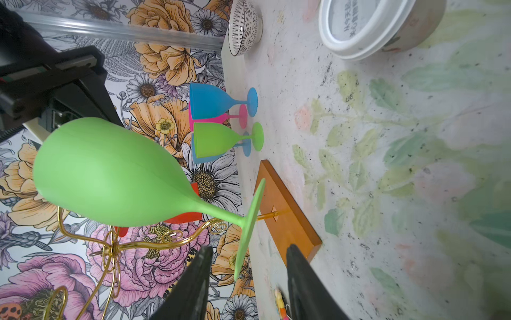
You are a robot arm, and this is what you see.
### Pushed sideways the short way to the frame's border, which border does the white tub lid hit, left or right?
right

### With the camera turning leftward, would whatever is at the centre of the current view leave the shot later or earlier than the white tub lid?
later

